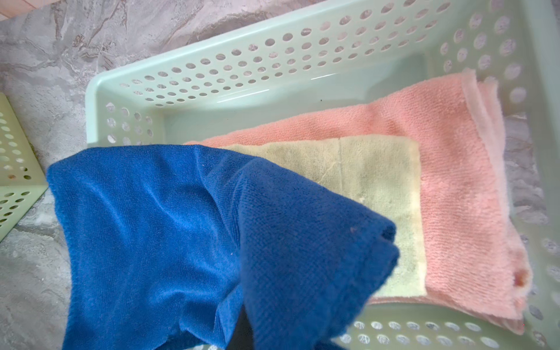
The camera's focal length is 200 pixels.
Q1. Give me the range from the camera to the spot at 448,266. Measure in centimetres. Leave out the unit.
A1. 14

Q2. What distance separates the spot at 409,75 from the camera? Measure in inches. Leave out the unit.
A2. 8

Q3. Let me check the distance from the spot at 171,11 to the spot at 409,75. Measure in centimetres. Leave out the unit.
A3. 30

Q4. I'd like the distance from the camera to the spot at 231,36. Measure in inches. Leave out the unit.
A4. 6

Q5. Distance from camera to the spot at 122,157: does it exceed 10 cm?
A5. Yes

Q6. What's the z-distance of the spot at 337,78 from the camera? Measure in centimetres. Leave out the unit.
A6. 21

